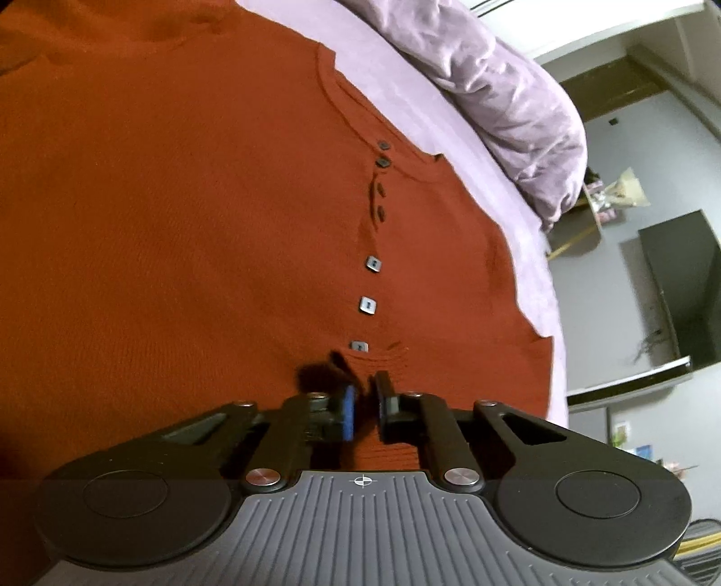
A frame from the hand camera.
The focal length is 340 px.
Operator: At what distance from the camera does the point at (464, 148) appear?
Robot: It's roughly 0.498m from the lens.
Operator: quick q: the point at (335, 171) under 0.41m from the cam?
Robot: Yes.
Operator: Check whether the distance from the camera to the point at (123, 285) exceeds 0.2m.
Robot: No.
